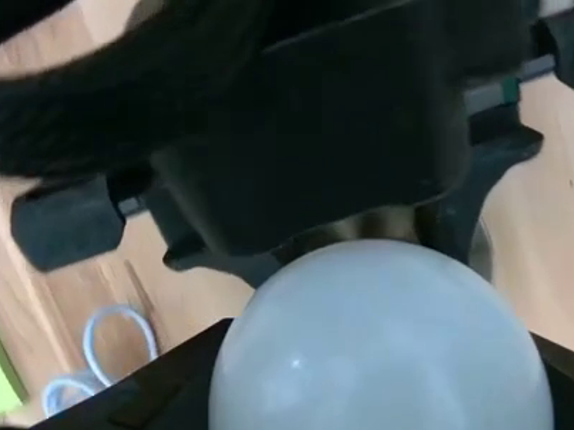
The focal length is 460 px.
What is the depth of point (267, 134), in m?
0.062
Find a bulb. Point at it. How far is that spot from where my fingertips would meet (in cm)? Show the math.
Where the fingertips would meet: at (370, 335), depth ~ 10.9 cm
Bulb: at (383, 407), depth ~ 7.1 cm
Ahead = object depth - fingertip depth = 7.1 - 10.9 = -3.8 cm
Right of the fingertips ~ -0.2 cm
Down from the fingertips ~ 0.5 cm
Distance = sqrt(ahead**2 + right**2 + down**2) = sqrt((-3.8)**2 + (-0.2)**2 + 0.5**2) = 3.8 cm
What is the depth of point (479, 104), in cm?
12.4
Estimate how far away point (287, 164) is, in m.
0.066
